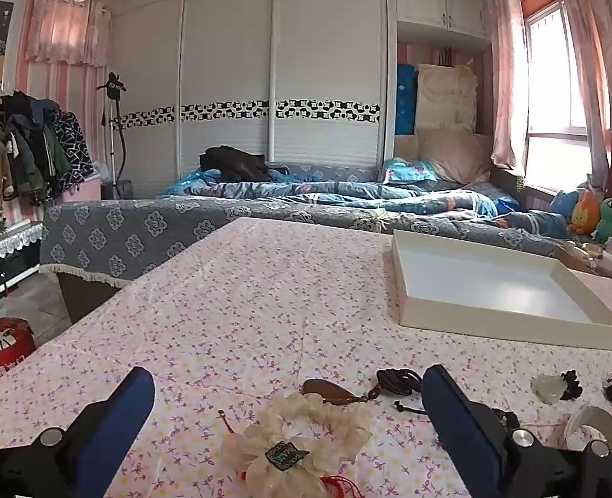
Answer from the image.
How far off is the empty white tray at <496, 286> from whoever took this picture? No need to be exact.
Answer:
Around 16 inches
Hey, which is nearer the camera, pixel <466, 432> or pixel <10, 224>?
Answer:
Pixel <466, 432>
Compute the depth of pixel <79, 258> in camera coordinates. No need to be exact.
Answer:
Around 40 inches
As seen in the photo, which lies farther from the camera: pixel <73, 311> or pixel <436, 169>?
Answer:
Pixel <436, 169>
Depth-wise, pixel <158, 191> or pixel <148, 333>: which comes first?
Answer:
Pixel <148, 333>
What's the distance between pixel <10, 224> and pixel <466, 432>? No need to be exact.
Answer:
Around 125 inches
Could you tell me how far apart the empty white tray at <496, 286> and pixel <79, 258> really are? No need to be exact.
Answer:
Around 51 inches
